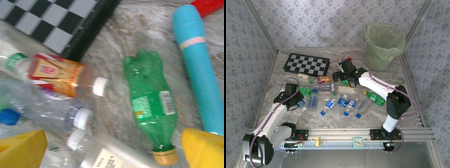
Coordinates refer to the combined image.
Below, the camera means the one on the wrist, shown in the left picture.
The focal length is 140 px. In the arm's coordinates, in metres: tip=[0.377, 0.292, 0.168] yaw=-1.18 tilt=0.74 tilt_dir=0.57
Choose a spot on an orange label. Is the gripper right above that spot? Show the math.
Orange label: pixel (58, 75)
Spot straight below the gripper: (128, 128)
Offset right in the picture ≈ -0.099 m
Offset up in the picture ≈ 0.082 m
Picture right, in the arm's axes = (cos(yaw), sin(yaw)) = (cos(-1.18), sin(-1.18)) = (0.381, -0.925)
Picture up, in the arm's axes = (-sin(yaw), cos(yaw)) = (0.925, 0.381)
Move = offset right × picture right + offset up × picture up = -0.099 × (0.381, -0.925) + 0.082 × (0.925, 0.381) = (0.038, 0.123) m
Goal = tip + move = (0.377, 0.292) + (0.038, 0.123) = (0.415, 0.415) m
Distance to move = √(0.038² + 0.123²) = 0.129 m
Lined up (within 0.02 m)? 0.129 ≥ 0.02, so no
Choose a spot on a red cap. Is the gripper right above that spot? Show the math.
Red cap: pixel (207, 6)
Spot straight below the gripper: (128, 128)
Offset right in the picture ≈ 0.149 m
Offset up in the picture ≈ 0.199 m
Picture right, in the arm's axes = (cos(yaw), sin(yaw)) = (cos(-1.18), sin(-1.18)) = (0.381, -0.925)
Picture up, in the arm's axes = (-sin(yaw), cos(yaw)) = (0.925, 0.381)
Move = offset right × picture right + offset up × picture up = 0.149 × (0.381, -0.925) + 0.199 × (0.925, 0.381) = (0.241, -0.062) m
Goal = tip + move = (0.377, 0.292) + (0.241, -0.062) = (0.618, 0.230) m
Distance to move = √(0.241² + (-0.062)²) = 0.249 m
Lined up (within 0.02 m)? 0.249 ≥ 0.02, so no
